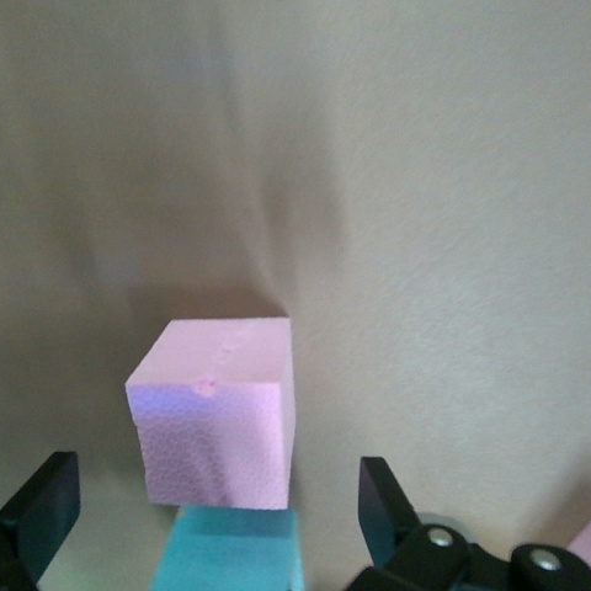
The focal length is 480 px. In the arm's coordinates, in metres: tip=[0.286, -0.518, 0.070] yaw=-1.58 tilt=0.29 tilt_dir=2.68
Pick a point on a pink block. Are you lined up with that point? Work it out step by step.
Pink block: pixel (212, 403)
Spot straight below the gripper: (226, 457)
Error right in the image: about -0.004 m
Error up in the image: about 0.023 m
Image right, in the arm's axes = (cos(yaw), sin(yaw)) = (cos(-1.58), sin(-1.58)) = (-0.009, -1.000)
Image up, in the arm's axes = (-sin(yaw), cos(yaw)) = (1.000, -0.009)
Move = error right * image right + error up * image up = -0.004 * (-0.009, -1.000) + 0.023 * (1.000, -0.009) = (0.023, 0.004) m
Target = tip + move = (0.286, -0.518) + (0.023, 0.004) = (0.309, -0.514) m
Length of the move = sqrt(0.023^2 + 0.004^2) = 0.023 m
Lined up (within 0.02 m)? 0.023 >= 0.02, so no
